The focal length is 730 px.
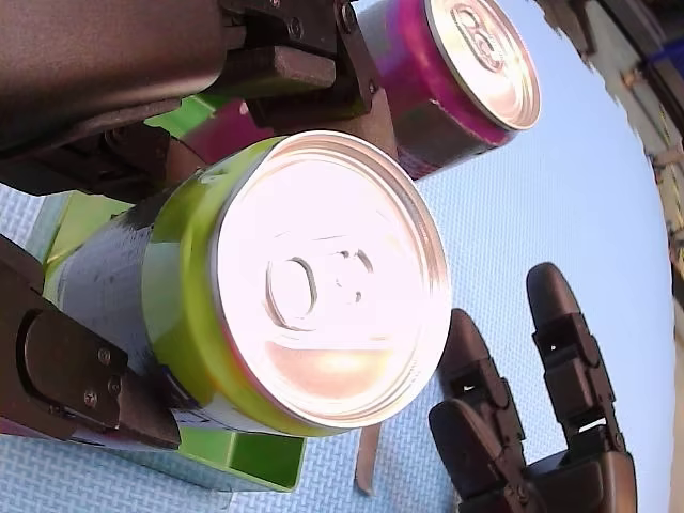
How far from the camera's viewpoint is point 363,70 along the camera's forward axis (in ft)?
0.505

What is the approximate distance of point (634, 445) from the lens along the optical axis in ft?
1.711

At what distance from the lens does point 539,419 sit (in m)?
0.425

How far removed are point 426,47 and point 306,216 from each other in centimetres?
7.8

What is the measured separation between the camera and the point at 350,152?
138 millimetres

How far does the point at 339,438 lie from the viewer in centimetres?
31.7

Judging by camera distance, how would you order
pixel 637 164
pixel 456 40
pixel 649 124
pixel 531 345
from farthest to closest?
pixel 649 124 → pixel 637 164 → pixel 531 345 → pixel 456 40

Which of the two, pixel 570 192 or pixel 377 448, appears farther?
pixel 570 192

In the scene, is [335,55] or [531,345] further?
[531,345]

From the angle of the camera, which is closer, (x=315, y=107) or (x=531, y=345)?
(x=315, y=107)

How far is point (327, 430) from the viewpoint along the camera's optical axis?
125 millimetres

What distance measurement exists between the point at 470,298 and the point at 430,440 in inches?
3.59

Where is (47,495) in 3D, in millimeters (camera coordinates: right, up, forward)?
(-85, -70, 227)

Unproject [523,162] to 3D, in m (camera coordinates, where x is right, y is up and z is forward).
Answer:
(0.163, 0.093, 0.482)

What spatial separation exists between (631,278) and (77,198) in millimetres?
523

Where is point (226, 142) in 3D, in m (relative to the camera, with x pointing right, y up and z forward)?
(-0.023, 0.052, 0.243)

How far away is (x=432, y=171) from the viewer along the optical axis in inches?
8.44

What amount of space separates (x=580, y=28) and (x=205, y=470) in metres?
2.125

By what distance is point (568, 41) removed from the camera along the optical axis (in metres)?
0.620

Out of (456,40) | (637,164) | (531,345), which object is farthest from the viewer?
(637,164)

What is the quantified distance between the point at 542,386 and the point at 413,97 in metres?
0.301

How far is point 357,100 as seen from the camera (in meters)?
0.152
